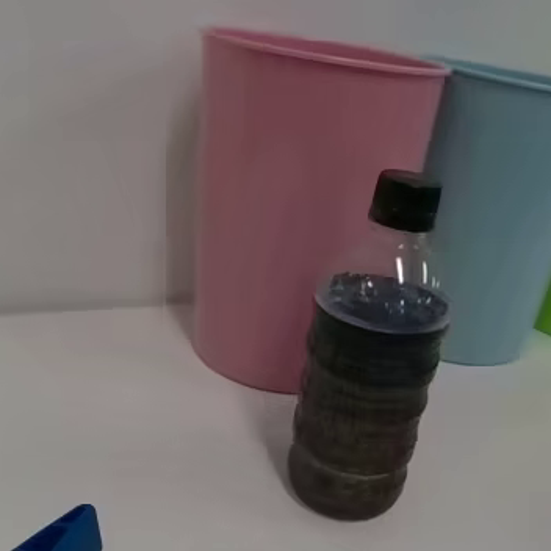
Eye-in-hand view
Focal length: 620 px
| the bottle grasp width (inches) | 2.5 |
| the bottle end-to-end length (inches) | 7.1 |
| point-to-point distance the bottle at 373,346–the pink bin at 290,158 (inches) | 5.5 |
